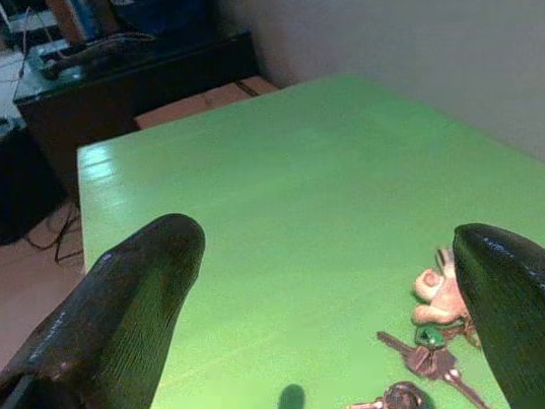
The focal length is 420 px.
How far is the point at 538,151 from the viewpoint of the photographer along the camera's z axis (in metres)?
0.417

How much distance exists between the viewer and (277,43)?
0.887m

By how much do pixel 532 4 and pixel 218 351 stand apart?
0.410 meters

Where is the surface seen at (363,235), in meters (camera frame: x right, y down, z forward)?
(0.084, 0.029, 0.373)

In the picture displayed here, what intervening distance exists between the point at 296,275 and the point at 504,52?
31.5cm

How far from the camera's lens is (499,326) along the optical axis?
78mm

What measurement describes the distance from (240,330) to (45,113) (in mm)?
786

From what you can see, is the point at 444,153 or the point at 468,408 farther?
the point at 444,153

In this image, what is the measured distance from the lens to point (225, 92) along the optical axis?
94.6 cm

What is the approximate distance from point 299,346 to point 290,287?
0.055 metres

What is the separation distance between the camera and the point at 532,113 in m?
0.406

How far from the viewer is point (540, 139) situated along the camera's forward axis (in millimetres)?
409

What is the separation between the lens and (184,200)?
46.5 centimetres

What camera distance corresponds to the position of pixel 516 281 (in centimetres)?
7.2

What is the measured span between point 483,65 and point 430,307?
0.977ft

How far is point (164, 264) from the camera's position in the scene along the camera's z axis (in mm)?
82

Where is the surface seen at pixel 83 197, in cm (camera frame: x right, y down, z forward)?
(-22.6, -0.8, 50.0)

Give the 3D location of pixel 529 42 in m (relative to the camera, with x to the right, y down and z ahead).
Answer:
(0.248, -0.157, 0.381)

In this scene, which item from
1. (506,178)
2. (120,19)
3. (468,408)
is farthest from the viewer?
(120,19)

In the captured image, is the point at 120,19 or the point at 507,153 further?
the point at 120,19

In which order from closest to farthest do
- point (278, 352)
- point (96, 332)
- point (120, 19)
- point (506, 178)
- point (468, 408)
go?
point (96, 332), point (468, 408), point (278, 352), point (506, 178), point (120, 19)

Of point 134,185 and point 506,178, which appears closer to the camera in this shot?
point 506,178

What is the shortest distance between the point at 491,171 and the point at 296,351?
11.38 inches
